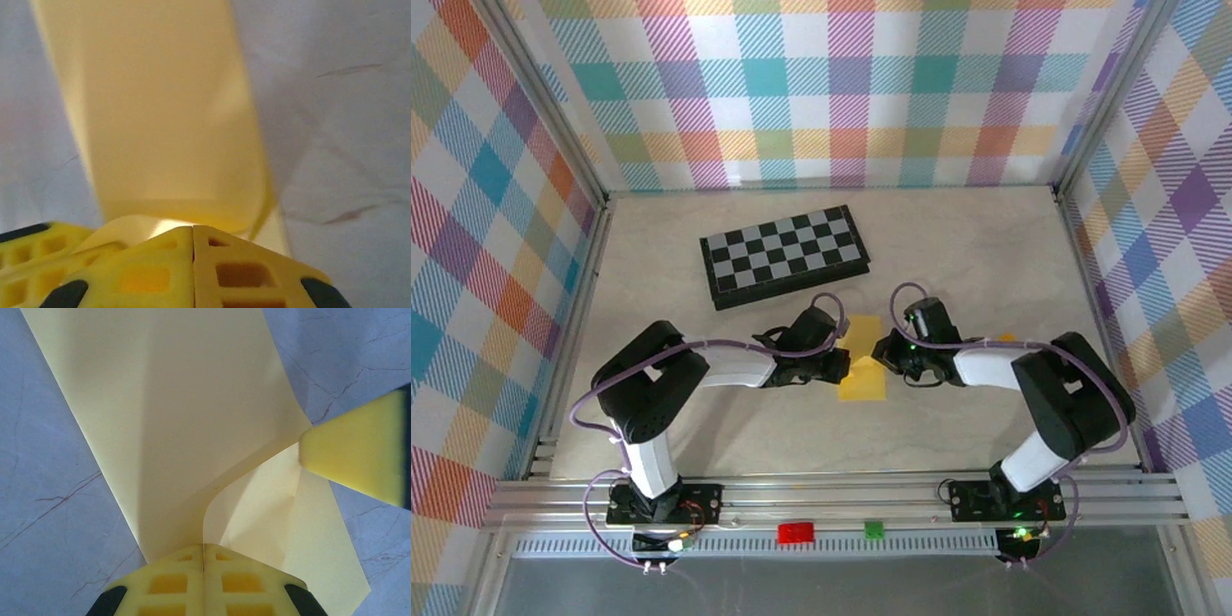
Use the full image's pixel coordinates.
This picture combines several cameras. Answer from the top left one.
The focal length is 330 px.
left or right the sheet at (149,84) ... left
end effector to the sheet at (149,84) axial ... 1.4 inches
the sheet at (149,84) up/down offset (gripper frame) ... up by 1.4 inches
